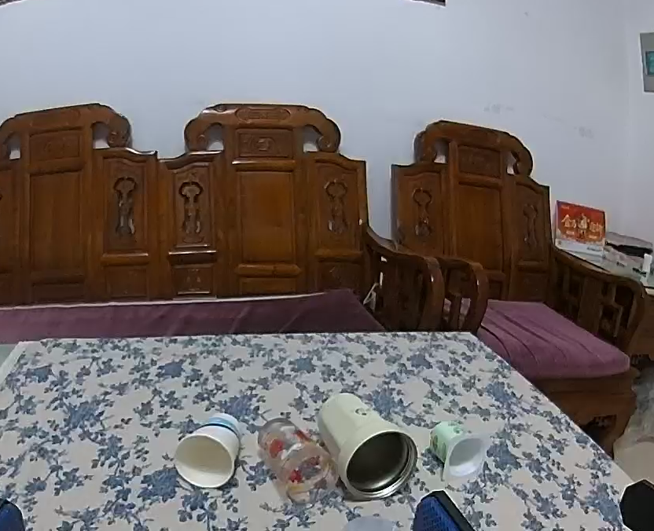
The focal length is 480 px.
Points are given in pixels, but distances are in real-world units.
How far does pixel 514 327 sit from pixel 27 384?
132.1 cm

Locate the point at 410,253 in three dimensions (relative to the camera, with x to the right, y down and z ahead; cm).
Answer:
(22.3, -3.7, 127.9)

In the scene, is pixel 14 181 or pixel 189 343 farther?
pixel 14 181

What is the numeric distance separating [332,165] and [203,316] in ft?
2.282

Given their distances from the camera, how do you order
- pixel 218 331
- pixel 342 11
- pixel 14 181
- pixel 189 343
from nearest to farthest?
pixel 189 343 → pixel 218 331 → pixel 14 181 → pixel 342 11

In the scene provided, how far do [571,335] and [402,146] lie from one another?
876mm

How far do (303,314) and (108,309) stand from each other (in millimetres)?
603

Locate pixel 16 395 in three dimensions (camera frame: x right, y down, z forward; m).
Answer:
(-0.495, 0.195, 0.637)

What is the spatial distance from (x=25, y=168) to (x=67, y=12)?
1.986 ft

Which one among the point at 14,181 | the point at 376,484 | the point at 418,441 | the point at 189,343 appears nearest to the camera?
the point at 376,484

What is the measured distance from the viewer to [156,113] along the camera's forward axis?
1.535m

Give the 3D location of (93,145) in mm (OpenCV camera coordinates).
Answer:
(-760, -440, 1479)

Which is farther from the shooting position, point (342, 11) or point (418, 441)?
point (342, 11)

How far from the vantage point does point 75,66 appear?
1432mm

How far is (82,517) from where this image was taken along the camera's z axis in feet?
1.364

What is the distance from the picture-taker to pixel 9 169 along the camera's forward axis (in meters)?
1.404

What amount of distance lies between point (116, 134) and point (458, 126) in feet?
4.022

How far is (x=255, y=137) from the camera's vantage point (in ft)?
5.271

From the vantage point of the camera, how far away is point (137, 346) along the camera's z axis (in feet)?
2.836

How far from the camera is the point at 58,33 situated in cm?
139.4

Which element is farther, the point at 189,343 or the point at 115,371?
the point at 189,343

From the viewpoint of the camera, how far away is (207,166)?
1.573 m

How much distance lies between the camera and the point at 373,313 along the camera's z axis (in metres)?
1.533
